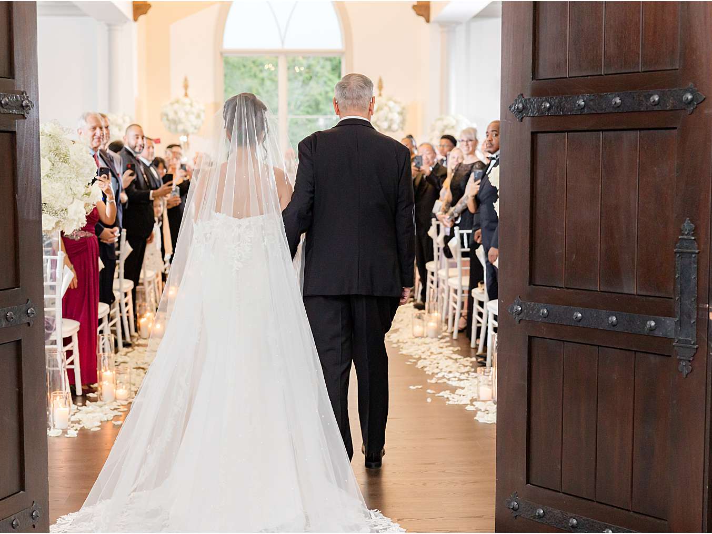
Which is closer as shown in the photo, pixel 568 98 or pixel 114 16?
pixel 568 98

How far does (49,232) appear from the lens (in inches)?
183

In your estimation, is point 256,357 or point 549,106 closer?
point 549,106

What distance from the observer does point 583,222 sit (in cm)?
295

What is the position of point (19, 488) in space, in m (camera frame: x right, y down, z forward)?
(-1.25, 0.82, 3.00)

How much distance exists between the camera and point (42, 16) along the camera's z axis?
12.7 m

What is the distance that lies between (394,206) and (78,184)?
6.26 ft

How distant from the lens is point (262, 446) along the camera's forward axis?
132 inches

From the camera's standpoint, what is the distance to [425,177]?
9.24m

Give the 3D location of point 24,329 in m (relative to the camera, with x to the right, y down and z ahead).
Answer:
(-1.22, 0.23, 2.97)

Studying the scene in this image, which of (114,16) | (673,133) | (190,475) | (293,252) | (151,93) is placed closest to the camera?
(673,133)

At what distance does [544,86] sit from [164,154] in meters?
10.7

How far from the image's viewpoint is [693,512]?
2.74 m

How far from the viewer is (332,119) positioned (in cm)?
1547

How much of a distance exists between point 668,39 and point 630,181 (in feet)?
1.58

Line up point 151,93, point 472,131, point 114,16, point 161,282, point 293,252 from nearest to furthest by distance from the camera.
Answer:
point 293,252 → point 472,131 → point 161,282 → point 114,16 → point 151,93

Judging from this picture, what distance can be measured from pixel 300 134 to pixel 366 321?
39.0 feet

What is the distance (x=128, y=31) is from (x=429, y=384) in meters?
9.62

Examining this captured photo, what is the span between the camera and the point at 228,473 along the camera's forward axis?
10.8 feet

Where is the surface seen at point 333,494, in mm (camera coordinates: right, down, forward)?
(-93, 938, 3348)

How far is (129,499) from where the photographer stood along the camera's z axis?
11.1 ft

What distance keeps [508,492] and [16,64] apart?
2.43 metres
